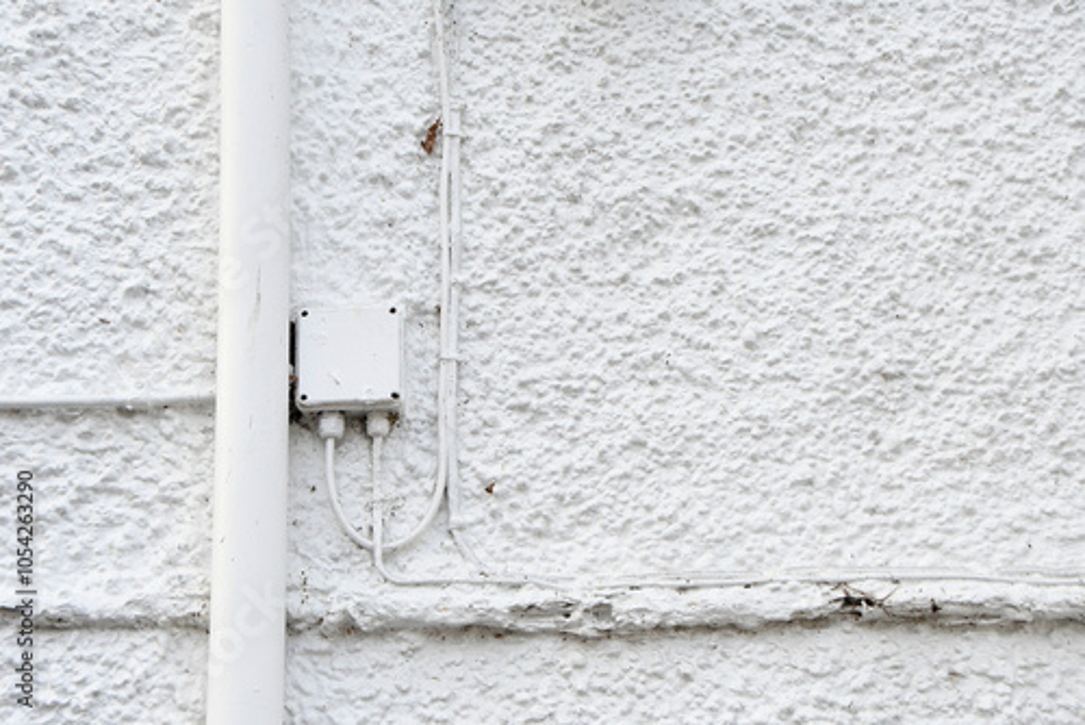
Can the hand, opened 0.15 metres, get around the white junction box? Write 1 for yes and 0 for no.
1
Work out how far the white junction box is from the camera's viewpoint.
1.50 metres
